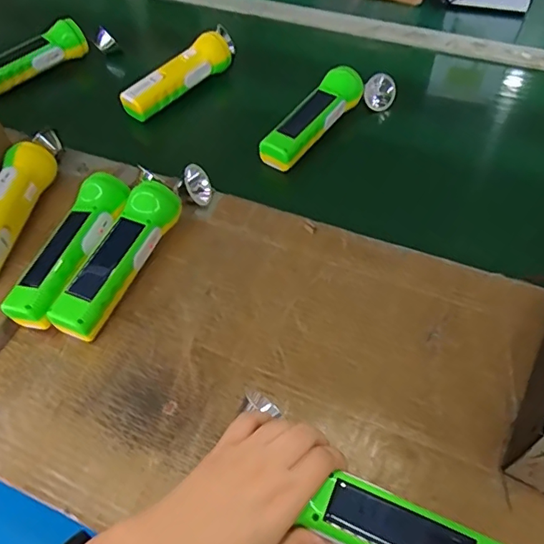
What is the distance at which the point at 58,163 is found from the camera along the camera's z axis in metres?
0.580

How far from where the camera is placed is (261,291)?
1.546ft

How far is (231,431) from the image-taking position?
33.0 cm

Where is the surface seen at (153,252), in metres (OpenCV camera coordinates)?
(-0.119, -0.019, 0.500)

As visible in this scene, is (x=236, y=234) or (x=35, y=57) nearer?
(x=236, y=234)

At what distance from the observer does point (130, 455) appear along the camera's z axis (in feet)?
1.251

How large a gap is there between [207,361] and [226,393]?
0.036 metres

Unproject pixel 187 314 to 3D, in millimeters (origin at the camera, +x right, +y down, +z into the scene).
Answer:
(-79, 40, 462)

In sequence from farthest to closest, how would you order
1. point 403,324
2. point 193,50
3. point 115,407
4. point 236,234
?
point 193,50 → point 236,234 → point 403,324 → point 115,407

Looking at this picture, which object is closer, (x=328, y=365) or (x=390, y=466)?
(x=390, y=466)

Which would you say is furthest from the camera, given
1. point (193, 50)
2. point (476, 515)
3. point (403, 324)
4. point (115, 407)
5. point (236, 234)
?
point (193, 50)

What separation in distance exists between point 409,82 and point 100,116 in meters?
0.542

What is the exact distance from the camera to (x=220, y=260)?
492mm

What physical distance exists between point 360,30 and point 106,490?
2.321ft

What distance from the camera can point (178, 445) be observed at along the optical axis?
0.381 m

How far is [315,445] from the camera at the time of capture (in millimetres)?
323

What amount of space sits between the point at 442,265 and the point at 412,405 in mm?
145

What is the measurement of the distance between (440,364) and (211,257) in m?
0.236

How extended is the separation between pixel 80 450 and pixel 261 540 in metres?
0.177

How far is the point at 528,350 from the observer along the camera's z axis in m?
0.418

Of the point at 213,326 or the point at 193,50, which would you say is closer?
the point at 213,326

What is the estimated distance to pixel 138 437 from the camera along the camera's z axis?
0.387 m

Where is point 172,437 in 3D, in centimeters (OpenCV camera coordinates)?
(-7.8, 12.9, 38.6)
